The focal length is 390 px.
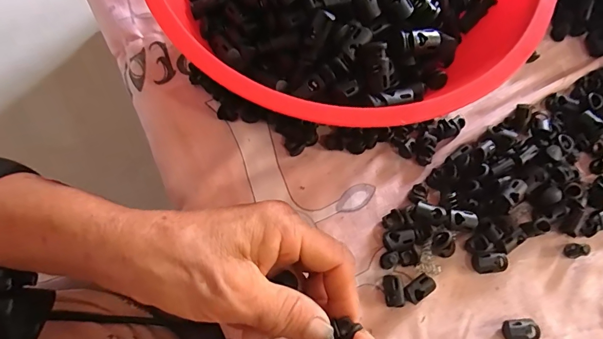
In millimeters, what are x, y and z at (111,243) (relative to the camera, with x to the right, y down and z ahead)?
(-88, 34, 181)

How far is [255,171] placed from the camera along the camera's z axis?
27.8cm

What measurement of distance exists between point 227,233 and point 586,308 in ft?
0.81

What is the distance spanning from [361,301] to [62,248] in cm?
17.5

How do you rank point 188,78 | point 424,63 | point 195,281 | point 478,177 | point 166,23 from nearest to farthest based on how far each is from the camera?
point 195,281, point 166,23, point 424,63, point 478,177, point 188,78

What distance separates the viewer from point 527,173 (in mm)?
271

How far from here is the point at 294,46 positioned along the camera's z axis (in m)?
0.23

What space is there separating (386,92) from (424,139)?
0.255 ft

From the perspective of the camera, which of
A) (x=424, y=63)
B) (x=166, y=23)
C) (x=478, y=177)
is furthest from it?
(x=478, y=177)

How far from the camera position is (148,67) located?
0.29 m

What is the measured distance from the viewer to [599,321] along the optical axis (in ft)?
0.86

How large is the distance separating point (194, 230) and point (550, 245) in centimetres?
24.4

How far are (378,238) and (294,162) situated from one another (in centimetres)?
7.9

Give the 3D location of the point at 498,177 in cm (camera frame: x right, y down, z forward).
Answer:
(13.7, 0.6, 27.2)

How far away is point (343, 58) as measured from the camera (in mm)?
227

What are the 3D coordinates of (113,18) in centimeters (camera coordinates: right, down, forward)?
(-14.5, -11.7, 30.4)

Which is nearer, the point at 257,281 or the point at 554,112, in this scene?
the point at 257,281

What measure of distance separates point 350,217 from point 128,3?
237 mm

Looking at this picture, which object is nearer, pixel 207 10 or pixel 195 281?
pixel 195 281

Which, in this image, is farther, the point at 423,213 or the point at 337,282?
the point at 423,213

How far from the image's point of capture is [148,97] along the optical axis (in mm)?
290

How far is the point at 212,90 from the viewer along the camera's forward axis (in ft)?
0.94

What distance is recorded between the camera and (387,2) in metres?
0.23
